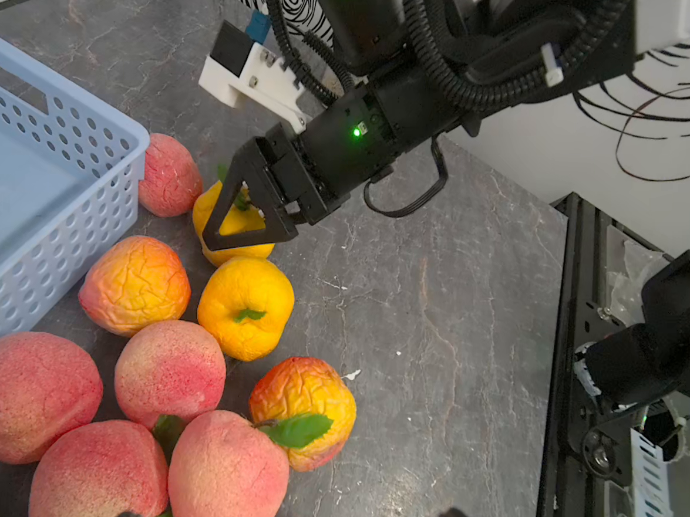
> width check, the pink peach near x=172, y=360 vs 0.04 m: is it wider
yes
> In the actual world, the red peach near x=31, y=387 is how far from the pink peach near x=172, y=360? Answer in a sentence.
It's about 0.073 m.
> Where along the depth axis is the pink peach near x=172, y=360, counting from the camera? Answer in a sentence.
That's 0.233 m.
